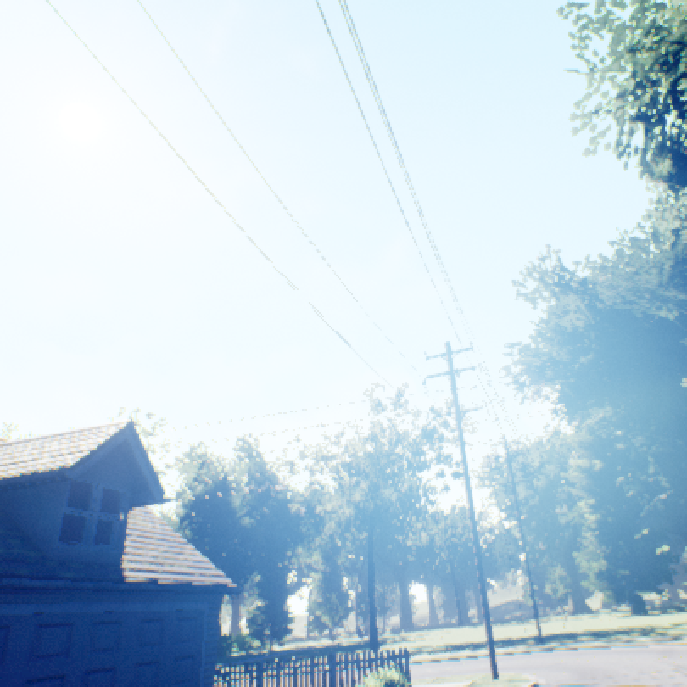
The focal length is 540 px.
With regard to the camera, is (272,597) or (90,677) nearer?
(90,677)

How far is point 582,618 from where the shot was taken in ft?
197

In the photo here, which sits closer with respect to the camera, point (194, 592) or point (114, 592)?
point (114, 592)

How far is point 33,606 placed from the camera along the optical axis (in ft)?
36.2

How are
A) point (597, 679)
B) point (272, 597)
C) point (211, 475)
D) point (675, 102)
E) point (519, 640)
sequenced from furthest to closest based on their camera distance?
point (272, 597), point (211, 475), point (519, 640), point (675, 102), point (597, 679)

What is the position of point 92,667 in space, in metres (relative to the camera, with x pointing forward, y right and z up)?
(12.02, -5.08, -6.73)

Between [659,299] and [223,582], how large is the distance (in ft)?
82.3

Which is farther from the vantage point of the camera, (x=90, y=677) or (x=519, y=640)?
(x=519, y=640)

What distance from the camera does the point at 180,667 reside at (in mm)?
14476

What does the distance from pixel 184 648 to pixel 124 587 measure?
3.39 meters

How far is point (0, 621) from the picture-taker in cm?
1045

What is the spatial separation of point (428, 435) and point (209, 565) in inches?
1312

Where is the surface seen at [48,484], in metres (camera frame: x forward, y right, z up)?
(12.63, -6.23, -3.04)

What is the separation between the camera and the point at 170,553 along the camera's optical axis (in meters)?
16.2

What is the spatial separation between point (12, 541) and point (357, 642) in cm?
6304

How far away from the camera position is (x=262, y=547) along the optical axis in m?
72.2

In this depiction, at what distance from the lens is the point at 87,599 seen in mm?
12182

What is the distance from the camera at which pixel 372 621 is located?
150 feet

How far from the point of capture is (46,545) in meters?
12.0

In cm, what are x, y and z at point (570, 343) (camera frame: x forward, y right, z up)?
(4772, 2119, -1)

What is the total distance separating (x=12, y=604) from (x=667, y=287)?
94.6 ft

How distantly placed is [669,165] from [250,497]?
6174cm

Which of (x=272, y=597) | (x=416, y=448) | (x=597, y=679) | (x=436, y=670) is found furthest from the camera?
(x=272, y=597)
